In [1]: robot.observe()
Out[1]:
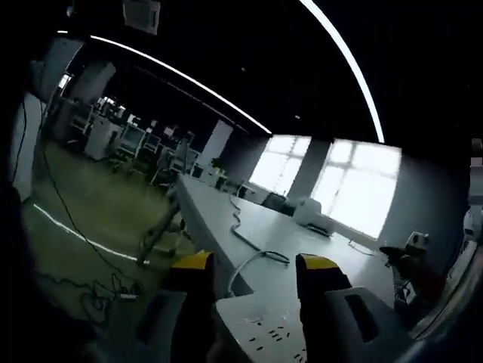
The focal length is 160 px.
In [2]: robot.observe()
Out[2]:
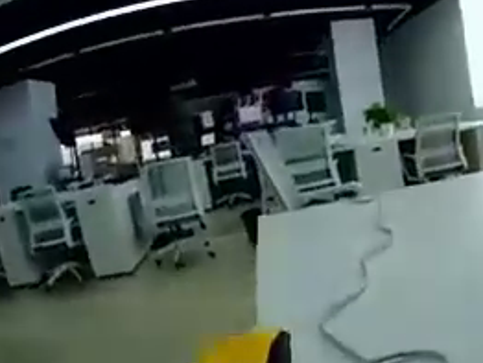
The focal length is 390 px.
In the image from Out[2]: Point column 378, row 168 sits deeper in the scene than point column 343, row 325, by 2.7 meters.
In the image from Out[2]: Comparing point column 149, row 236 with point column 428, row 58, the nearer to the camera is point column 149, row 236.
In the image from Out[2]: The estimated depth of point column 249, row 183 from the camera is 5.7 meters.
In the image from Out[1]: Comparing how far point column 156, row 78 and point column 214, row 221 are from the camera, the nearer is point column 214, row 221.
